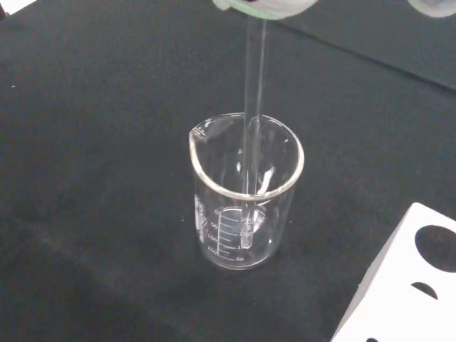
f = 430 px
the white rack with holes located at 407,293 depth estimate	0.22 m.
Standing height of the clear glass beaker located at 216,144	0.10 m.
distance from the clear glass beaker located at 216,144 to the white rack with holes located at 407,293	0.14 m.
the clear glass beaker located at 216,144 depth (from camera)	0.28 m.
